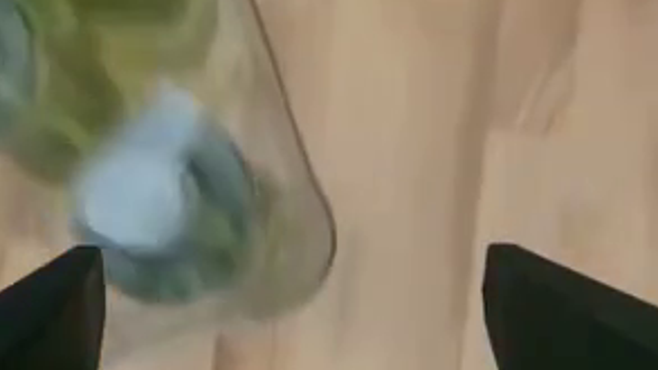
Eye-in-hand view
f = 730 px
Find out if pixel (205, 52) is farther than 900 mm from the camera
A) Yes
B) No
B

How far away from the viewer does pixel (391, 7) sit?
A) 734 mm
B) 440 mm
B

Range to pixel (596, 265)?
A) 303 mm
B) 435 mm
B

which one is more distant pixel (510, 220) or pixel (34, 111)
A) pixel (34, 111)
B) pixel (510, 220)
B

Let me know the depth of pixel (526, 220).
A) 146 mm
B) 435 mm
C) 252 mm
D) 752 mm
B

What is the Euclidean distance between pixel (34, 111) and pixel (510, 220)?
A) 184 mm
B) 286 mm
C) 445 mm
B

Give the 3D distance separating pixel (596, 265) and pixel (609, 113).
A) 88 mm
B) 43 mm
A

How far is pixel (609, 113) from where the picture was taken?
A) 228 mm
B) 442 mm
C) 859 mm
B

